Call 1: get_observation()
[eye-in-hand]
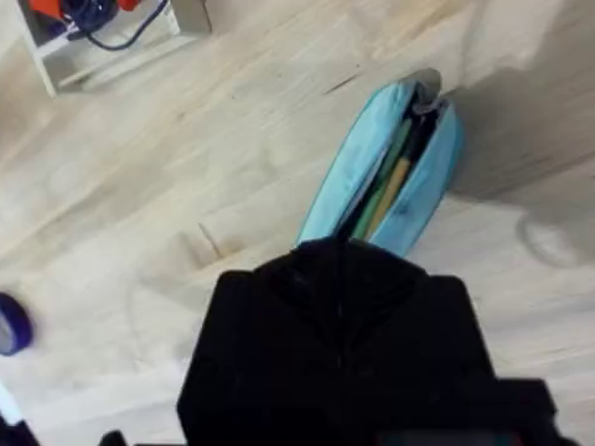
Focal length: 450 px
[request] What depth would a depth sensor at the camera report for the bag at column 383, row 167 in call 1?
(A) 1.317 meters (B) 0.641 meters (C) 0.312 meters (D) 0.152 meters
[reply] C
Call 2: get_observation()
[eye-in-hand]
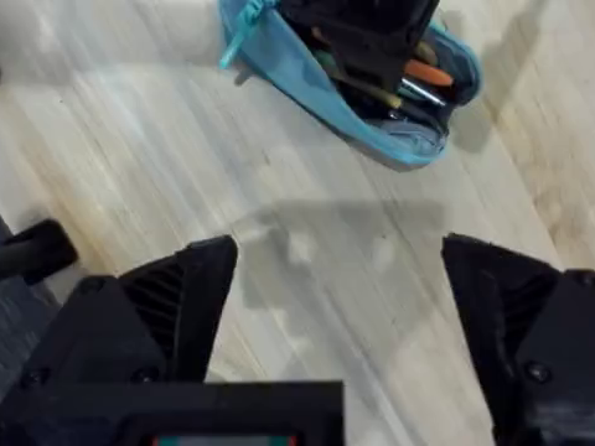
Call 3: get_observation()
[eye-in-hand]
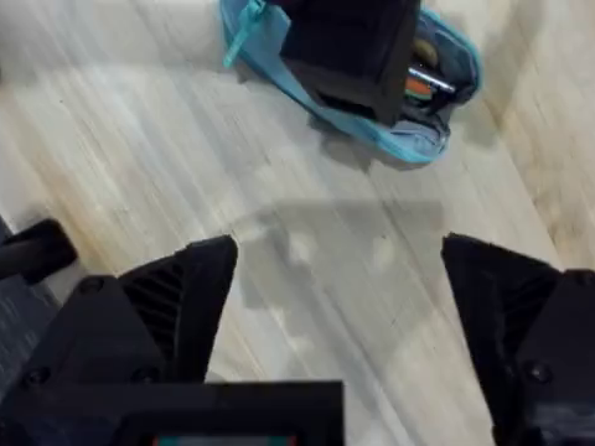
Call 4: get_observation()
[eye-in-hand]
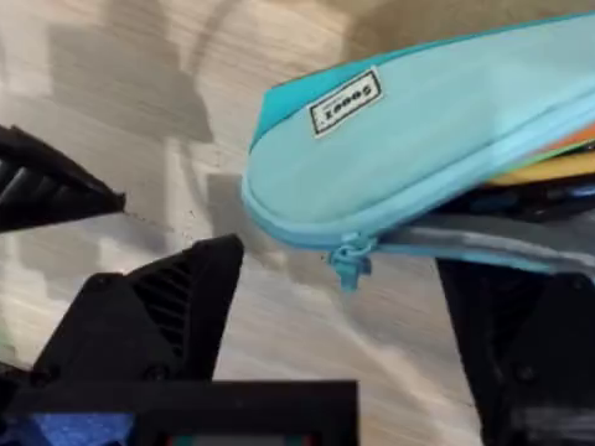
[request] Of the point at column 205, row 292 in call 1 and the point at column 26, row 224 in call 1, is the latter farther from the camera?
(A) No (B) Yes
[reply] B
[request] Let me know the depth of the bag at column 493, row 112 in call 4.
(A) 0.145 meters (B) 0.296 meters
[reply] A
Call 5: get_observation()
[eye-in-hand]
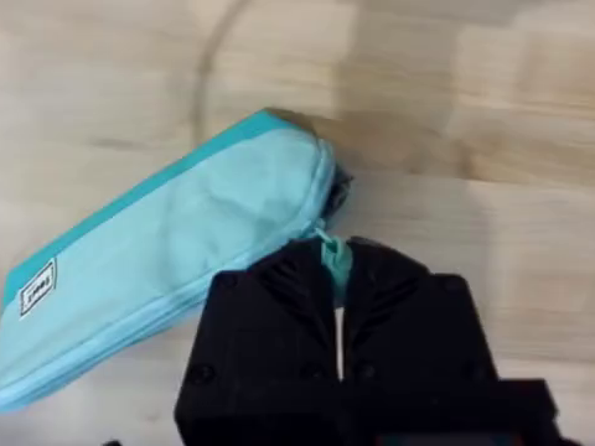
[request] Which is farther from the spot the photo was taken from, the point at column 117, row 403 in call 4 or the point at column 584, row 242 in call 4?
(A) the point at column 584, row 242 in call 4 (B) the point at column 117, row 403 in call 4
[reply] A
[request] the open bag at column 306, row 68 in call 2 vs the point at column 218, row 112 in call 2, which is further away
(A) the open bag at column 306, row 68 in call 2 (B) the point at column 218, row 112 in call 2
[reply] B
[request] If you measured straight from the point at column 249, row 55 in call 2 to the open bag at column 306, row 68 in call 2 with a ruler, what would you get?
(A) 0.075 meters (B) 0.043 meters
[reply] A
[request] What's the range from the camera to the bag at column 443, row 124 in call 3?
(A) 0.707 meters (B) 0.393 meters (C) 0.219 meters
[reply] B
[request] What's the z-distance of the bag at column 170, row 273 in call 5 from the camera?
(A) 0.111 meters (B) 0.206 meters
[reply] B
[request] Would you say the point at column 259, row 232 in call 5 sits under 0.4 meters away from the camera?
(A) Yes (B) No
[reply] A
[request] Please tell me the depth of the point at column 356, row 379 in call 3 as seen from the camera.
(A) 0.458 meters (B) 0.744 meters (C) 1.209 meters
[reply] A
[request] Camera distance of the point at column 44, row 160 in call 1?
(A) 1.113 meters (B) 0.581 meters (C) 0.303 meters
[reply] B
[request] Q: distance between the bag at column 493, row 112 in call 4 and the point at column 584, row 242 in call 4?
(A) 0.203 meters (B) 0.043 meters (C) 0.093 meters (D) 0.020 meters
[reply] C
